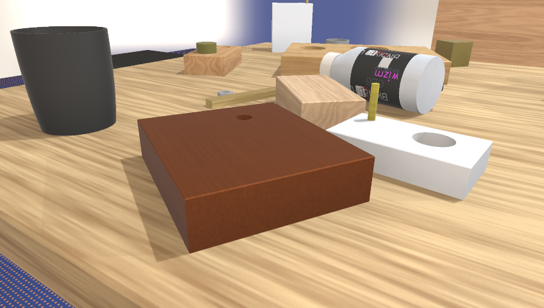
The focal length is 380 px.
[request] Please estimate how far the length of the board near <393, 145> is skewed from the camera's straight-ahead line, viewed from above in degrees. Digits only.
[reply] 51
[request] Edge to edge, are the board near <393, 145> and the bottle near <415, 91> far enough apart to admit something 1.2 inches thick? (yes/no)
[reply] Yes
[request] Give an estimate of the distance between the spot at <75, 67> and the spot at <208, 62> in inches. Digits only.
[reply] 8.4
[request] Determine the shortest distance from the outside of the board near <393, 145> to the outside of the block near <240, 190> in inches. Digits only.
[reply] 0.4
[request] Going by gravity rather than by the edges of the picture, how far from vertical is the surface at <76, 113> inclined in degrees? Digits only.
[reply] 6
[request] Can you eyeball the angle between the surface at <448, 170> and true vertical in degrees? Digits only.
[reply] 0
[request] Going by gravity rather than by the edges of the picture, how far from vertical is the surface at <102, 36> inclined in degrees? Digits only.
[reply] 0
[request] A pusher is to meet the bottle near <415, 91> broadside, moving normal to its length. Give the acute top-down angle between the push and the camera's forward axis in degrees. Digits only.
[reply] 47
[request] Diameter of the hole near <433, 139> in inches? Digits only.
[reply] 0.9
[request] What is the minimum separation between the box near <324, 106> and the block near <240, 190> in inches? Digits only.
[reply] 0.7
